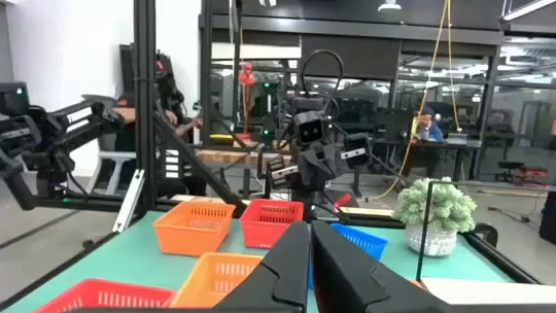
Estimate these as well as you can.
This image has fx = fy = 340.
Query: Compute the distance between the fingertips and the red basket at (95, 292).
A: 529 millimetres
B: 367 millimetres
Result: B
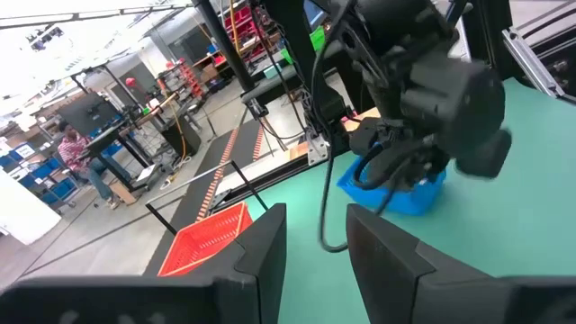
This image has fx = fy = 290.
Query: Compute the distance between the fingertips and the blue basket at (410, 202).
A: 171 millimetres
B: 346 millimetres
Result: B
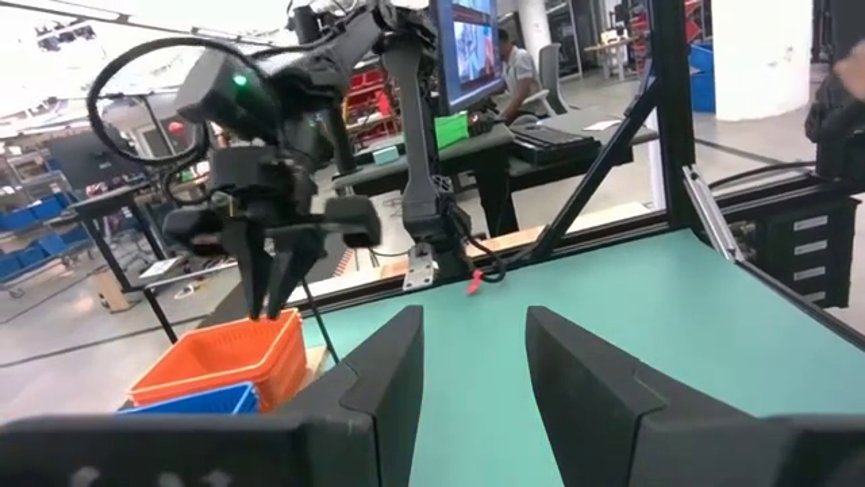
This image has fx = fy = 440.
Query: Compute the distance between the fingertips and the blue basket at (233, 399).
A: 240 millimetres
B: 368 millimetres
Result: B
